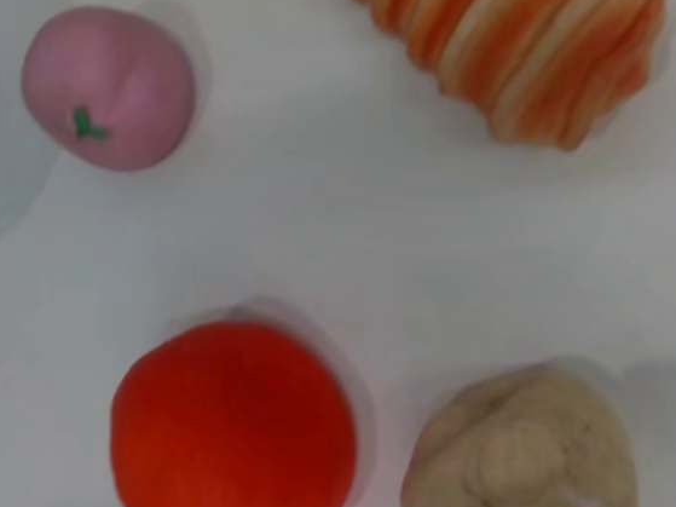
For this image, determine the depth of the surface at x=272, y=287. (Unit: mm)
Roughly 280mm from the viewpoint.
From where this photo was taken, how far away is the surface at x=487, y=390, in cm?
Close to 23.1cm.
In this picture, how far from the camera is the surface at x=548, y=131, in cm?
Approximately 20.7cm.
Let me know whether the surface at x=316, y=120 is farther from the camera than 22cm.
yes
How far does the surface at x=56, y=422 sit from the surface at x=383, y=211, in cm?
My estimate is 18.7cm.
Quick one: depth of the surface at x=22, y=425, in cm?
Estimated at 34.6cm.
